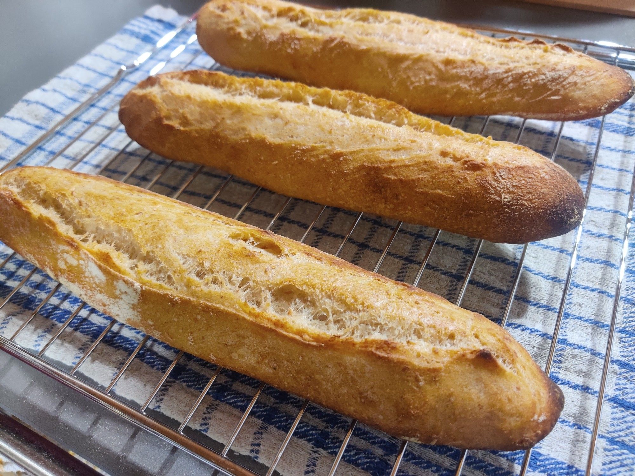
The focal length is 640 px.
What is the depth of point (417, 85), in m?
0.487
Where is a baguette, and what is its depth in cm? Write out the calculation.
Position in the image: (354, 153)
Edge pixels: (125, 99), (579, 210)
Apparent span = √((579 − 125)² + (210 − 99)²) = 467 px
Real span ≈ 32.0 cm
Distance from the camera = focal length × real span ÷ apparent span = 640 × 32.0 ÷ 467 = 43.9 cm
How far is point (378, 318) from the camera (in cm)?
35.5
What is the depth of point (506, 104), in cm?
47.4
